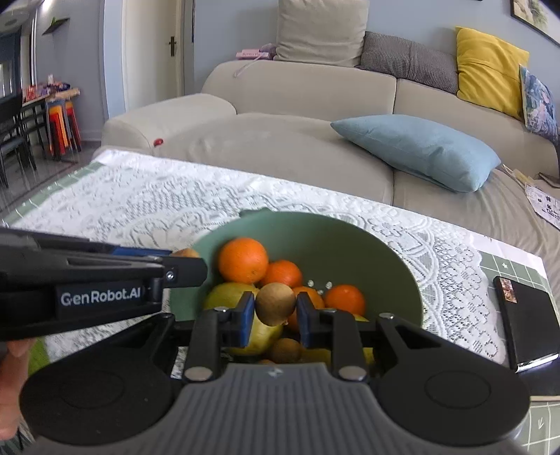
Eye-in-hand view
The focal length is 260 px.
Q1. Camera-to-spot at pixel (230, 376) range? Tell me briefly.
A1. 2.1 inches from the camera.

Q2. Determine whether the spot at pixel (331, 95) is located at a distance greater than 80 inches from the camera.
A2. No.

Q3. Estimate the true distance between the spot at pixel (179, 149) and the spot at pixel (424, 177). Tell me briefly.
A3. Around 26.9 inches.

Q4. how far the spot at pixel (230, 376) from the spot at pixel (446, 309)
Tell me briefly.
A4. Around 12.4 inches, point to point.

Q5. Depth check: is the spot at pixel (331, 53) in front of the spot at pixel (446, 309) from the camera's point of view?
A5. No.

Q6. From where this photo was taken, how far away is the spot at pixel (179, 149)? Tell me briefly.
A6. Around 27.7 inches.

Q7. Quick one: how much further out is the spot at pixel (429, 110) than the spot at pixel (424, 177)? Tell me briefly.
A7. Roughly 13.3 inches farther from the camera.

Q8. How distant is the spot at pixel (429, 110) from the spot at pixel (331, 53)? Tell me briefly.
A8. The distance is about 20.9 inches.

